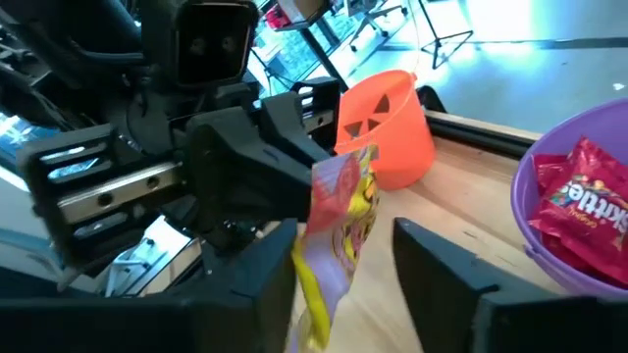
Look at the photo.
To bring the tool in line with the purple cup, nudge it right.
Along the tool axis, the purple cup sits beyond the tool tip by 0.13 metres.
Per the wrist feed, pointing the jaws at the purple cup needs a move up.
